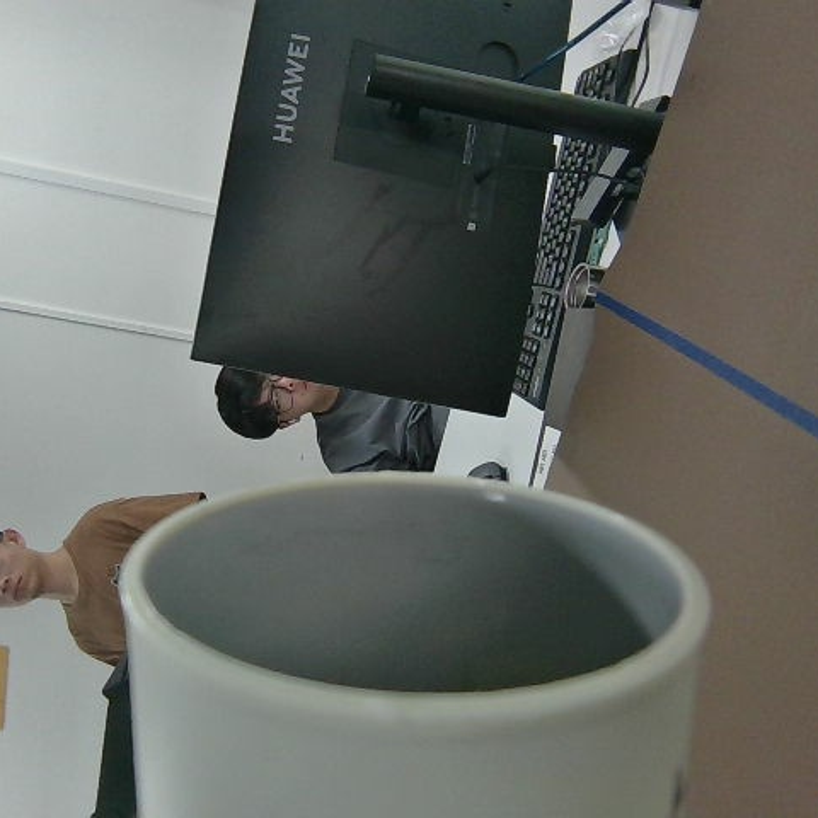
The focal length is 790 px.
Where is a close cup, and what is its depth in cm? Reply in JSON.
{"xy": [409, 680], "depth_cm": 15.7}
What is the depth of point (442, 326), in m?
0.77
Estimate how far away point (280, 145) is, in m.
0.74
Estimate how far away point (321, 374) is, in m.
0.74
